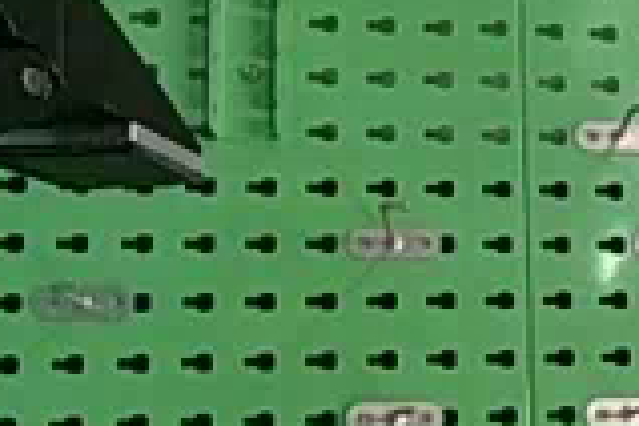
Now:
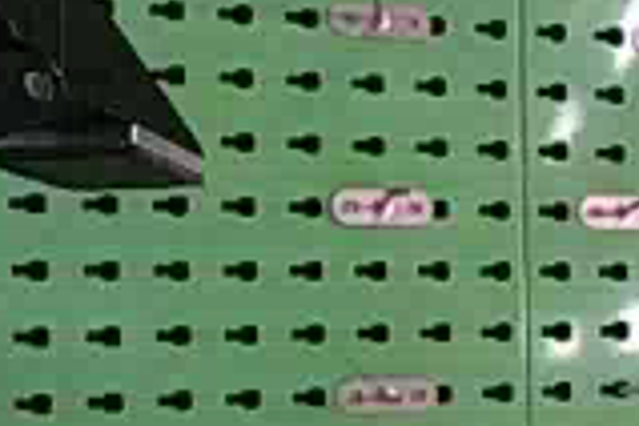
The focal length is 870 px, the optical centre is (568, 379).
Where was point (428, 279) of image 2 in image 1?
out of view
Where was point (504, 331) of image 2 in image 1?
out of view
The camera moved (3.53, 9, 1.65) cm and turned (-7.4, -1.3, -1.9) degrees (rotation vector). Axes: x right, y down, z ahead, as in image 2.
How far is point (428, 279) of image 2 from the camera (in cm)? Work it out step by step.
Match in image 1: out of view, so can't triangulate
Depth ≈ 83.5 cm
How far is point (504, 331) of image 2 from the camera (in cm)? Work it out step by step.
Match in image 1: out of view, so can't triangulate
Depth ≈ 86.1 cm
